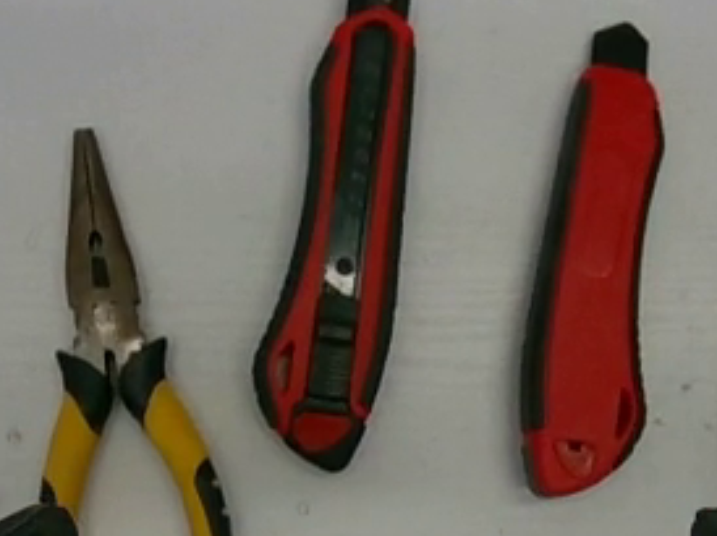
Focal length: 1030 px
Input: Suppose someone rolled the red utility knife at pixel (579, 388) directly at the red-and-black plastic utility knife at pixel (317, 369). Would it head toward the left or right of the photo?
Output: left
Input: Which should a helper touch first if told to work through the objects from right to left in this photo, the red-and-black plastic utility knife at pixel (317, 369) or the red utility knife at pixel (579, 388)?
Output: the red utility knife
